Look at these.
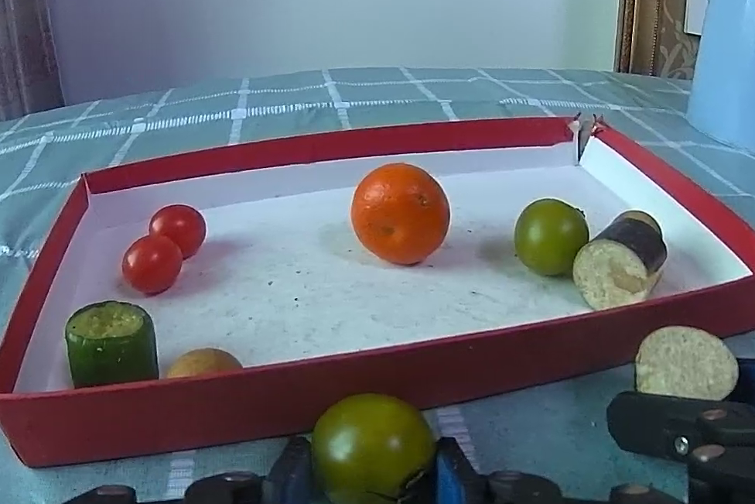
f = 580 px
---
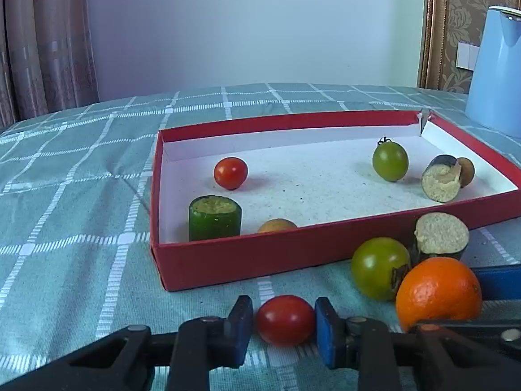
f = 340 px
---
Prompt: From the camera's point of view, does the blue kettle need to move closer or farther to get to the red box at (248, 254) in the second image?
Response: Closer

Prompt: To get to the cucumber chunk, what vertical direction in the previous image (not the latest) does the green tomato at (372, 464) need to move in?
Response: Up

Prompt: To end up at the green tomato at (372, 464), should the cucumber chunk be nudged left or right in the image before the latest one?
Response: Right

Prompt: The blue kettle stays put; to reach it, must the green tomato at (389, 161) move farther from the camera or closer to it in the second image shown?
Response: Farther

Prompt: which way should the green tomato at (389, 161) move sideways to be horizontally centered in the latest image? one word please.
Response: Left

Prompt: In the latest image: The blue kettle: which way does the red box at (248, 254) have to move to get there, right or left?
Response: Right

